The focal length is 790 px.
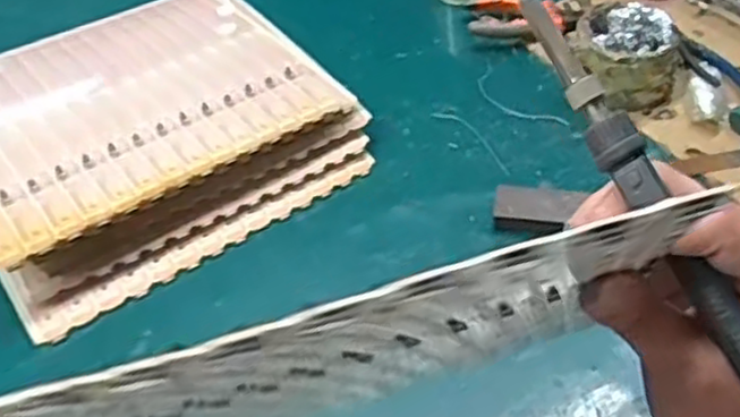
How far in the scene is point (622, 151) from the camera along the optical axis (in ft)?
0.841

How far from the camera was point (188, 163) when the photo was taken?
580mm

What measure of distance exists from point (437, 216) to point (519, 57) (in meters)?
0.205

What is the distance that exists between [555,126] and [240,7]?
1.074 feet

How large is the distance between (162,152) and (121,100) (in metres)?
0.087

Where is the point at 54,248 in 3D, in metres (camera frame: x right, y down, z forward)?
(-0.189, 0.021, 0.542)

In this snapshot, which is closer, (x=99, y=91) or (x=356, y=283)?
(x=356, y=283)

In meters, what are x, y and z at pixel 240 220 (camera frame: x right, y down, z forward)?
(-0.088, 0.006, 0.598)

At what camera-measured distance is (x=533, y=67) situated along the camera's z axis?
69.3 cm

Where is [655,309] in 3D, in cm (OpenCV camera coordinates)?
(9.7, 3.5, 26.1)

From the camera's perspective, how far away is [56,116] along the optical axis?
2.120 ft

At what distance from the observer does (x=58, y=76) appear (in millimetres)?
699

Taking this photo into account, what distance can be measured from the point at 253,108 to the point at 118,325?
6.89 inches

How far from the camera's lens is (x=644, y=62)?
0.606 metres

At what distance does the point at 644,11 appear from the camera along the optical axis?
0.640 meters

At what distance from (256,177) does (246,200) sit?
0.057ft

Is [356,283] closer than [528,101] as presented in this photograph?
Yes

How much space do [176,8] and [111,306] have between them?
33.6 centimetres

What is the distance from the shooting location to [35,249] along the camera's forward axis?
0.538 metres

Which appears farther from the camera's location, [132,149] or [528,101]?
[528,101]

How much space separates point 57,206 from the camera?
560mm
